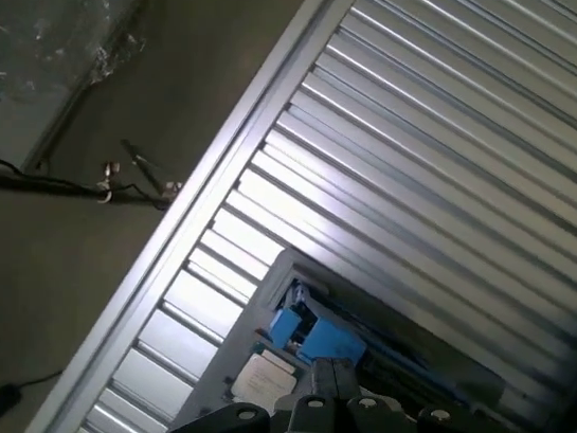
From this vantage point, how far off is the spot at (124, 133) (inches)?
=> 47.5 inches.
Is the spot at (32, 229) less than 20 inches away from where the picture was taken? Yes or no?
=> No.
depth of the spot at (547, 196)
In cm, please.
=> 34.3 centimeters.
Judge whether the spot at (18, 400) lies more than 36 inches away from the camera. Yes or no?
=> Yes.
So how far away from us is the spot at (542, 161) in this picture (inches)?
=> 13.5 inches.
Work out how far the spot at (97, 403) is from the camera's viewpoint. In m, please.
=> 0.355 meters.
